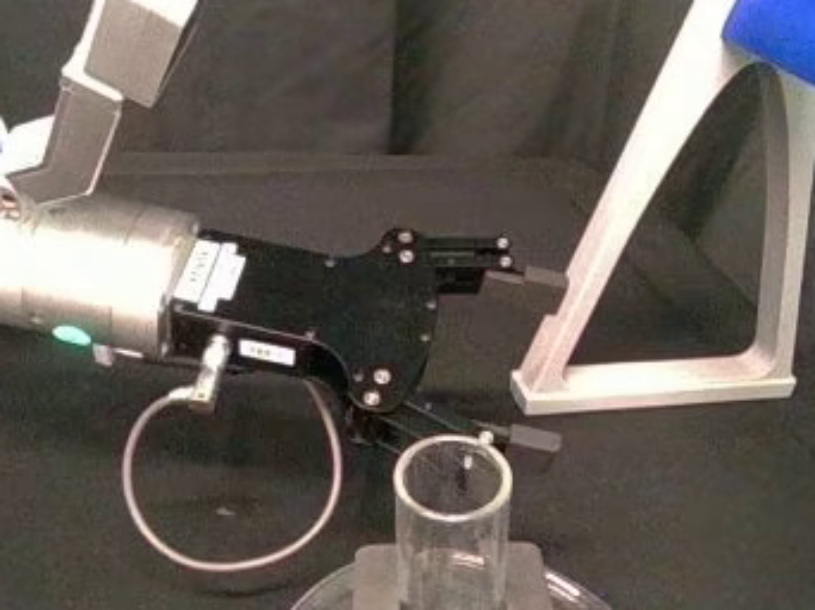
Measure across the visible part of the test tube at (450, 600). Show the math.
Actual size ≈ 1.5 cm
Endpoints: (401, 600), (504, 600)
Size in the image = 504 - 401 = 103 px
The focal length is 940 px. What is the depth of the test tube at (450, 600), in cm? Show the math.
Depth = focal length × actual size / size in the image = 940 × 1.5 / 103 = 13.7 cm
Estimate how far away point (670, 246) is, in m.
0.708
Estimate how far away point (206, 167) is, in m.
0.775
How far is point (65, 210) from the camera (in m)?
0.340
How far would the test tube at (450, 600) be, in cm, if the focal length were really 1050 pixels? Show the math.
Depth = focal length × actual size / size in the image = 1050 × 1.5 / 103 = 15.3 cm
